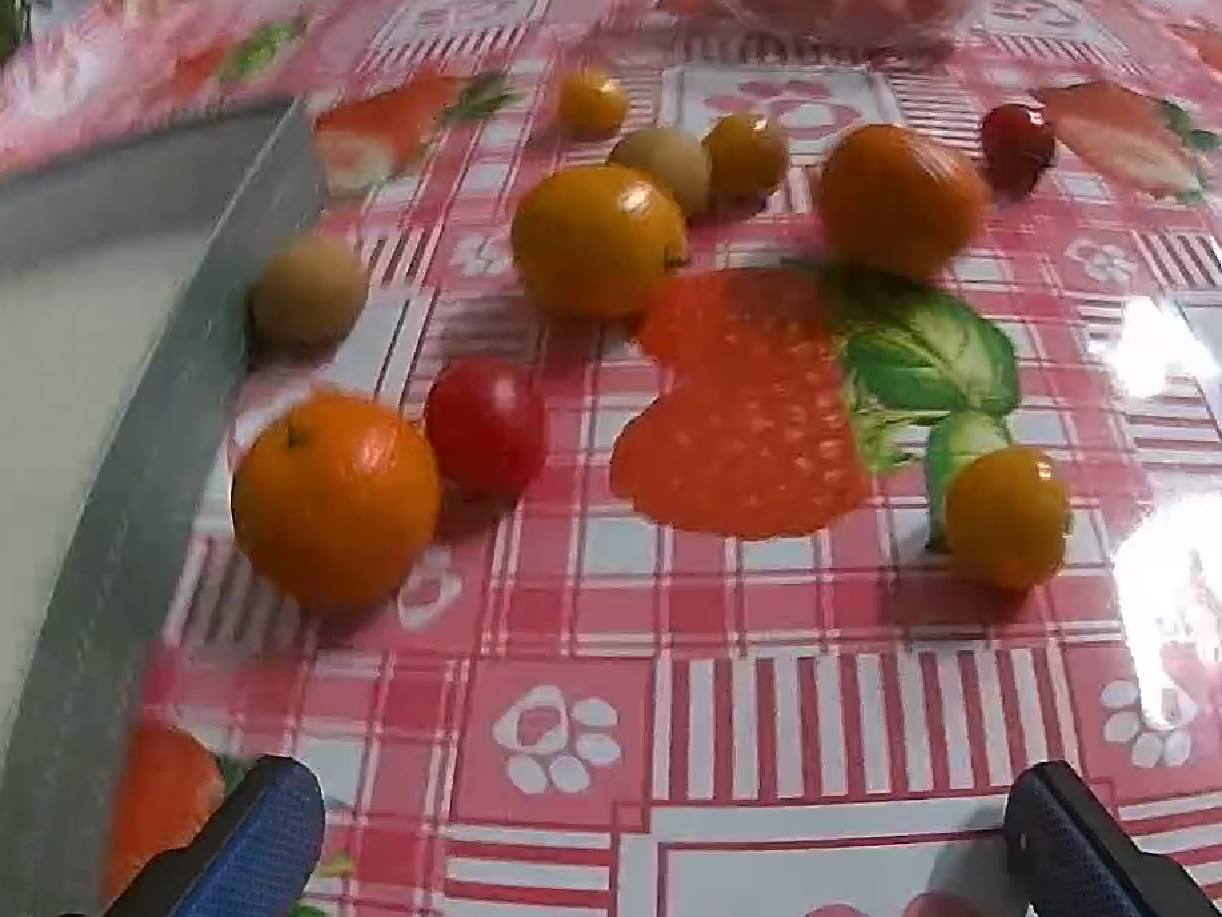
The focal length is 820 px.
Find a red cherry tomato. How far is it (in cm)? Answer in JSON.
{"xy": [485, 419], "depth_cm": 14.0}
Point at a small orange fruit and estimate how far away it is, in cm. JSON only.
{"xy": [336, 491], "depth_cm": 12.2}
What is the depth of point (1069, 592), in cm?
13.3
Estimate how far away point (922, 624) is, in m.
0.132
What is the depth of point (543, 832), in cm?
11.7
